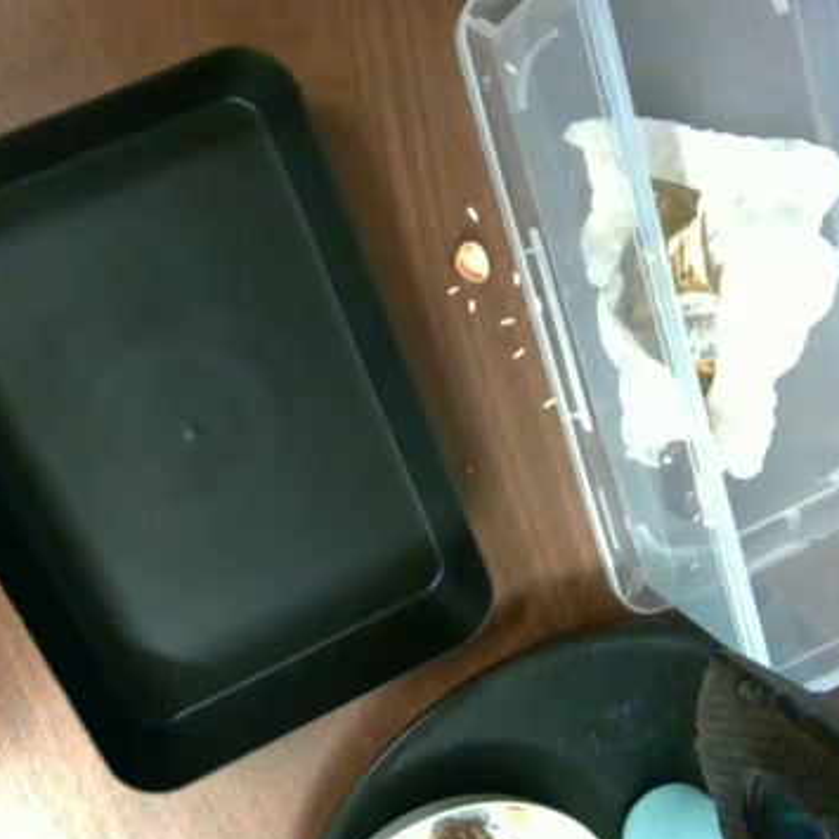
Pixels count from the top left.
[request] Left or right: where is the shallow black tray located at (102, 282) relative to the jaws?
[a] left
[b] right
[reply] [a]
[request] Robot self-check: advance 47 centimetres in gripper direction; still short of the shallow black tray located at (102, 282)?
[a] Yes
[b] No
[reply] [b]
